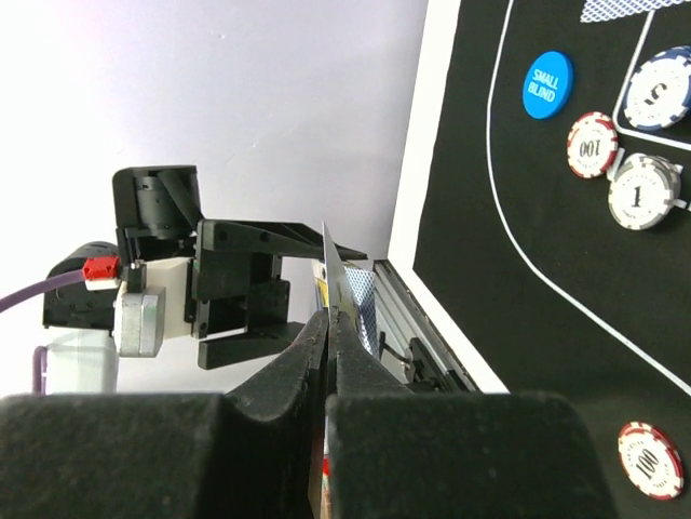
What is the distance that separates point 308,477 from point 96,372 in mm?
406

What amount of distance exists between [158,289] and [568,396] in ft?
1.065

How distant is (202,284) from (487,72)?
334 millimetres

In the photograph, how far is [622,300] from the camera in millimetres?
284

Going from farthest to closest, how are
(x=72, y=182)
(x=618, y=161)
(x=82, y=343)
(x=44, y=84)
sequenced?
(x=72, y=182) > (x=44, y=84) > (x=82, y=343) > (x=618, y=161)

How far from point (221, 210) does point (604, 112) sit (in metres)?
0.506

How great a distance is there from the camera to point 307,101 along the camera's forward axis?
59.5 cm

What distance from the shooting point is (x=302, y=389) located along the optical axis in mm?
81

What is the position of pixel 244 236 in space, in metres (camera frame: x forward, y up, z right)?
(0.338, 0.020, -0.083)

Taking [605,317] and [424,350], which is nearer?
[605,317]

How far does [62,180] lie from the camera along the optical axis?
1.819ft

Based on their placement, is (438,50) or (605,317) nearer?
(605,317)

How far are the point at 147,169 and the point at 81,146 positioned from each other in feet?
0.790

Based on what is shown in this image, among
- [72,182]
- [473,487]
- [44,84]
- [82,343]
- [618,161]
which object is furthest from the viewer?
[72,182]

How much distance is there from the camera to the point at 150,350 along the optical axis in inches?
11.11

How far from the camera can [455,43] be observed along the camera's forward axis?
0.469m

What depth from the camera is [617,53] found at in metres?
0.278

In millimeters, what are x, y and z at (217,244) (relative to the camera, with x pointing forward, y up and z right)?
(325, 13, -100)

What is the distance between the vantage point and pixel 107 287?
0.287m

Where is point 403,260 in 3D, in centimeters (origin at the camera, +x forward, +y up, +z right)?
(63.8, 0.2, 8.2)

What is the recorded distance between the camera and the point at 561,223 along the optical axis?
33.3 centimetres

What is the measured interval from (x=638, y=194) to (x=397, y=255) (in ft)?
1.365

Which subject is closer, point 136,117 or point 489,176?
point 489,176
